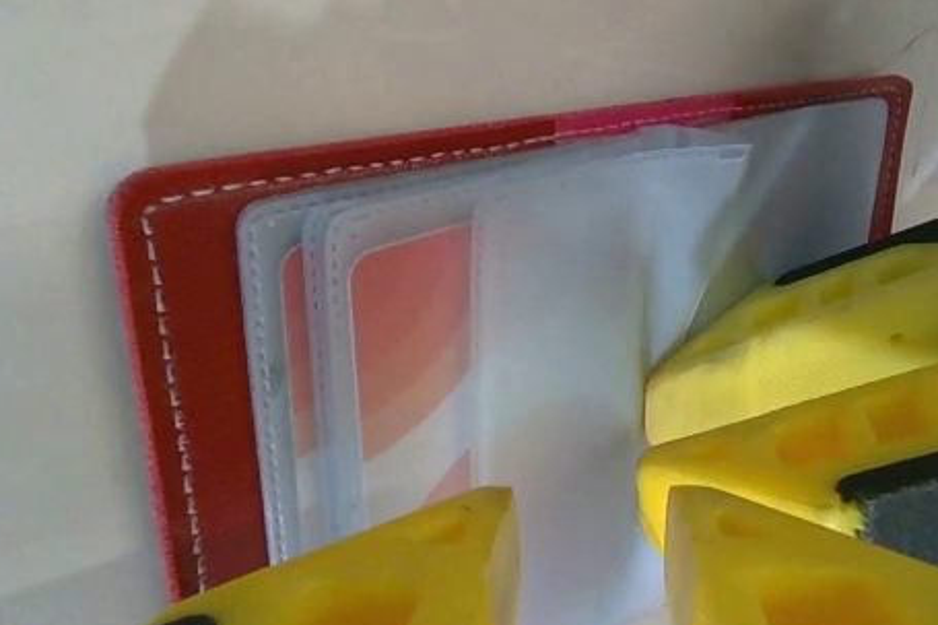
Q: With 10 mm more along my pointing direction, would I still be short of the white-and-red credit card near [403, 353]?
a: No
b: Yes
A: b
Q: The white-and-red credit card near [403, 353] is to the right of the end effector, true?
a: Yes
b: No
A: b
